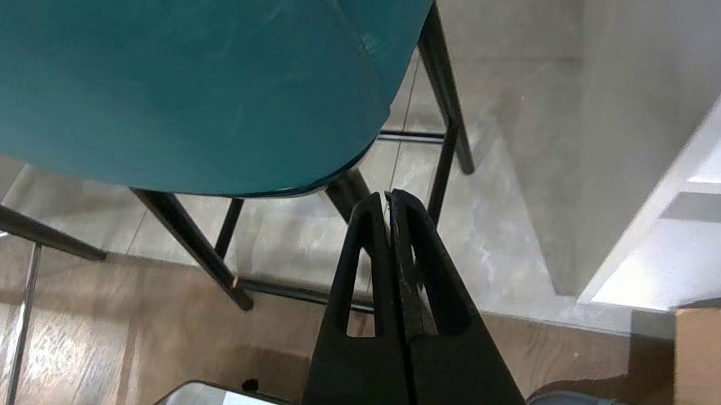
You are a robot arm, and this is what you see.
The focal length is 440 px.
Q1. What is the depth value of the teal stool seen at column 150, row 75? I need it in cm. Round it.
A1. About 19 centimeters.

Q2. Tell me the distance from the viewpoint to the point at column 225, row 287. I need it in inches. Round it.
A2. About 31 inches.

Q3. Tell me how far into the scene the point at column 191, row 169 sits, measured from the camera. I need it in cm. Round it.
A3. About 28 centimeters.

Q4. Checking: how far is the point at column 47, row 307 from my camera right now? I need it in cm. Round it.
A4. About 100 centimeters.

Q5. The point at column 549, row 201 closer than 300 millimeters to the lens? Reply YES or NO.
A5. NO.

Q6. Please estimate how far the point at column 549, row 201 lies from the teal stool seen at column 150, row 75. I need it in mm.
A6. About 795 millimeters.

